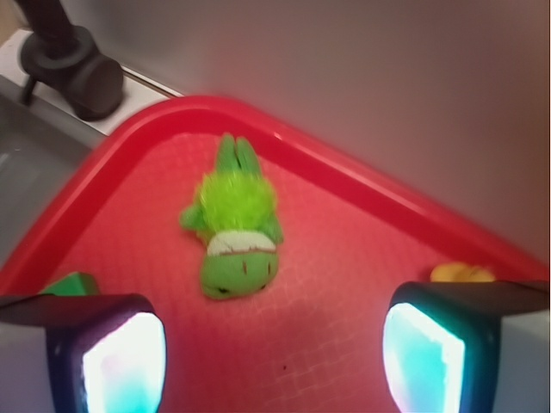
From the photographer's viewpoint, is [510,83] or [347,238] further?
[347,238]

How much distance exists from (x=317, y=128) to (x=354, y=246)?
2.84 inches

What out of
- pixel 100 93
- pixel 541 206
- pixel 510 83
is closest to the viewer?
pixel 510 83

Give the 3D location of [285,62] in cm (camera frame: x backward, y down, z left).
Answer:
(-14.6, -7.8, -1.2)

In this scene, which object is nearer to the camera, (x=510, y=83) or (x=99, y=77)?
(x=510, y=83)

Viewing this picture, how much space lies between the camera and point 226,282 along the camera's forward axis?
0.12 m

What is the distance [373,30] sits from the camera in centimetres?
11.5

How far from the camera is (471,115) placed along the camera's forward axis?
0.12 meters

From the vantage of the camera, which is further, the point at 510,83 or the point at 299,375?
the point at 299,375

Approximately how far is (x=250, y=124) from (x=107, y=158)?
8.4 centimetres

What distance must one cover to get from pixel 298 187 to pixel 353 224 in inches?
1.55

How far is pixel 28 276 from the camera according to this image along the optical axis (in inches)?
5.28

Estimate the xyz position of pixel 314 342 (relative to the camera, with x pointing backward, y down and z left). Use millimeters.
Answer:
(-144, 68, -27)

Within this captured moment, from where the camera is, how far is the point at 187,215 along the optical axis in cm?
13.3

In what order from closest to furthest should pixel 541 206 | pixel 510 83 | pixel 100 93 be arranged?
1. pixel 510 83
2. pixel 541 206
3. pixel 100 93

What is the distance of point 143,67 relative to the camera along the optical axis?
0.19 metres

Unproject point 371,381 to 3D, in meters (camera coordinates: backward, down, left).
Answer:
(-0.139, 0.087, -0.056)

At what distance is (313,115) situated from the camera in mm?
162

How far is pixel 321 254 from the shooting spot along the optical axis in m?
0.16

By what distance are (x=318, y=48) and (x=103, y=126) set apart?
0.14 metres

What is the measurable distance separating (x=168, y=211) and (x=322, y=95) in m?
0.11

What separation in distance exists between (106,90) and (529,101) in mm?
221

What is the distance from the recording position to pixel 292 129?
0.17m
